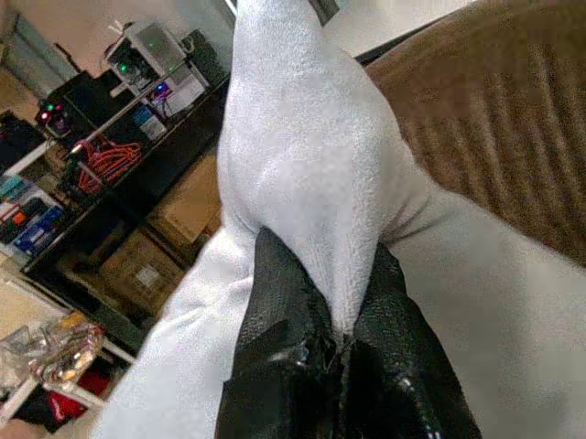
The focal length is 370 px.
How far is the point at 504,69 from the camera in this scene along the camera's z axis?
473 millimetres

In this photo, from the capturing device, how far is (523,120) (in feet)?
1.55

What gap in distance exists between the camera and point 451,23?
0.53 metres

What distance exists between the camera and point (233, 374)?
6.1 centimetres

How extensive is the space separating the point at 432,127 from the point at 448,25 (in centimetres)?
15.0

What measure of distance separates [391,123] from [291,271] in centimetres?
4.1

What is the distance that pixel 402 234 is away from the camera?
102 millimetres

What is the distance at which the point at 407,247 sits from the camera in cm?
10.5

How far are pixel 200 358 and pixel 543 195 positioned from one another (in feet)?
1.77

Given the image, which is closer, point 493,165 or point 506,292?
point 506,292

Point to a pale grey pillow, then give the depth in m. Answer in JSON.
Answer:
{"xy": [302, 174], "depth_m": 0.074}

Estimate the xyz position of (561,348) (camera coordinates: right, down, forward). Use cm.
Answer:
(7.3, 3.6, 9.9)

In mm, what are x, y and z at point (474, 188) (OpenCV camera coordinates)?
(269, -40, 541)

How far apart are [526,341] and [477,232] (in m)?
0.03

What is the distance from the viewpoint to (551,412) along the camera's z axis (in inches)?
3.74

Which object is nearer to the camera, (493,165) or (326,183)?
(326,183)

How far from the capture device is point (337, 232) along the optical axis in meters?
0.07
